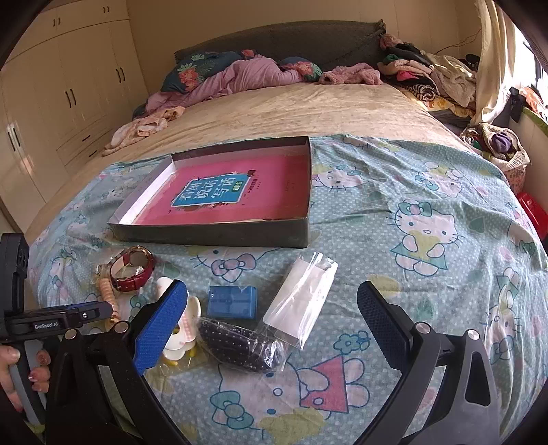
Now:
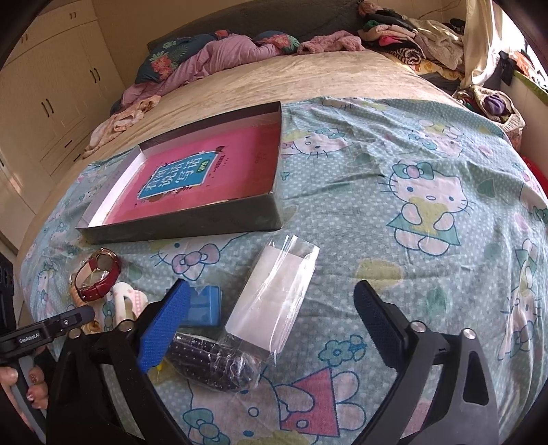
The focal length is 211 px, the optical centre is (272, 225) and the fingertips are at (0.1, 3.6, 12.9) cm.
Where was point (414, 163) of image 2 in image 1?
[417, 202]
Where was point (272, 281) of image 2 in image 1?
[302, 285]
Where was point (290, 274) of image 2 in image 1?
[316, 281]
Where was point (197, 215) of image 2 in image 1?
[235, 229]
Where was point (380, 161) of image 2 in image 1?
[389, 199]
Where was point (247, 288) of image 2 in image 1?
[282, 290]
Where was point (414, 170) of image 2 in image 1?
[416, 208]
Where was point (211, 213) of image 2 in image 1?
[248, 229]
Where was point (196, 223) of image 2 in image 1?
[234, 236]
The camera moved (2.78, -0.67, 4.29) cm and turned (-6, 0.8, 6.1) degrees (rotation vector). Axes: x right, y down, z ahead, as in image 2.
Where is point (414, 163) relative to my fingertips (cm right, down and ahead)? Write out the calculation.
Match in image 1: (417, 202)
Lens distortion: too large to triangulate
Depth ≈ 17.9 cm
Right of the camera ≈ 15.1 cm
Down from the camera ≈ -6.5 cm
Offset = (right, down, depth) - fingertips = (15.1, -6.5, 17.9) - (0.1, 3.6, 12.9) = (15.0, -10.1, 5.0) cm
Between the fingers? no
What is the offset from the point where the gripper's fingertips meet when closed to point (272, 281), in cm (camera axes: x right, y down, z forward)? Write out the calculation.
Match in image 1: (302, 285)
Lens distortion: small
Corrected for the turn = (302, 285) rotated by (6, -0.8, -6.1) degrees = (303, 258)
Parallax in x = 303 - 272 = 31 px
Pixels from centre = 303 - 272 = 31 px
Depth = (focal length · move right - pixels from centre · move ahead) / parallax = (211 · 2.78 - 31 · 4.29) / 31 = (586.58 - 132.99) / 31 = 453.59 / 31 = 14.6 cm
Right of the camera = (x - centre x) · depth / focal length = (272 - 272) · 14.6 / 211 = 0.0 cm
Down from the camera = (y - centre y) · depth / focal length = (281 - 225) · 14.6 / 211 = 3.9 cm
Offset = (right, down, depth) - fingertips = (0.0, 3.9, 14.6) - (0.1, 3.6, 12.9) = (-0.1, 0.3, 1.7) cm
Between the fingers? no
